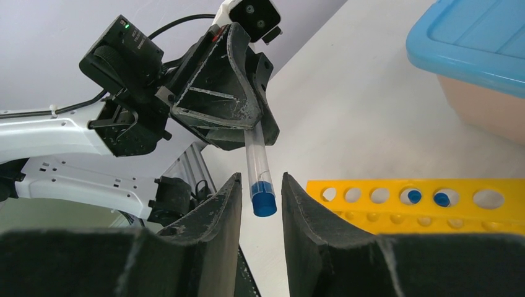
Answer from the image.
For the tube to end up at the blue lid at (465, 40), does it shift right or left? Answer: right
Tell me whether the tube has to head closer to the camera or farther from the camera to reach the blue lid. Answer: farther
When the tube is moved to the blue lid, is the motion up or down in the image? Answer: up
